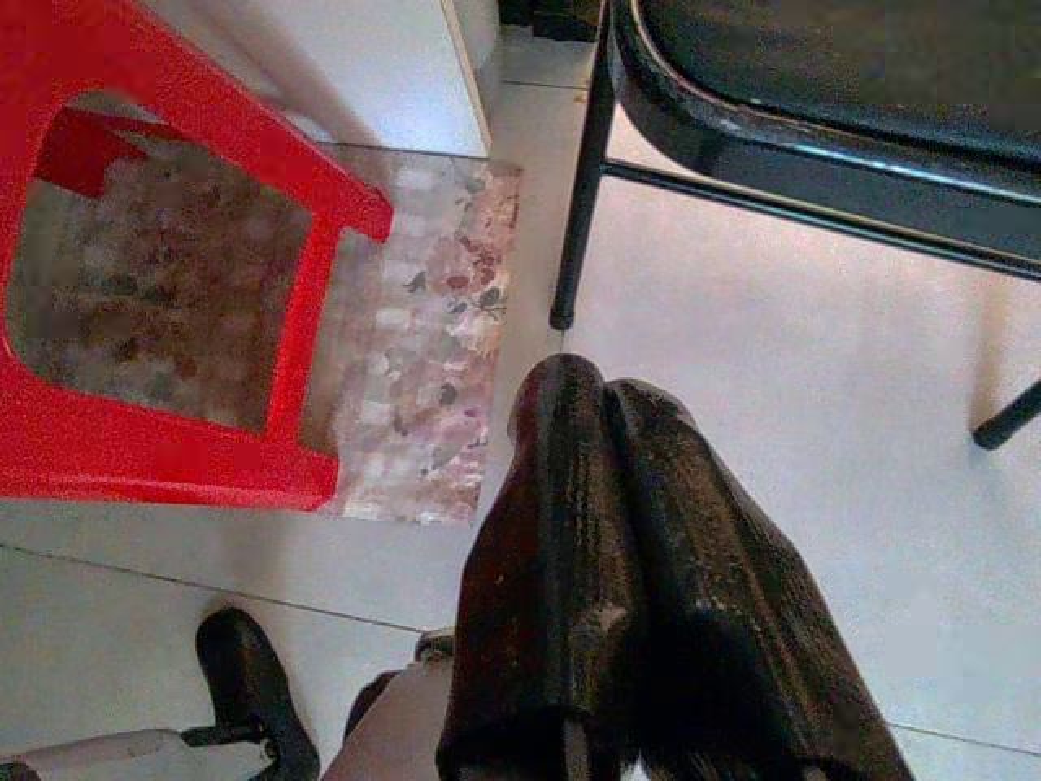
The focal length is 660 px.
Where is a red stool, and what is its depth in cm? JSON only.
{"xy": [70, 446], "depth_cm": 33.6}
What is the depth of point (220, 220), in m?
0.66
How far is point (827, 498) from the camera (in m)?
0.60
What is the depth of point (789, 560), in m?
0.06
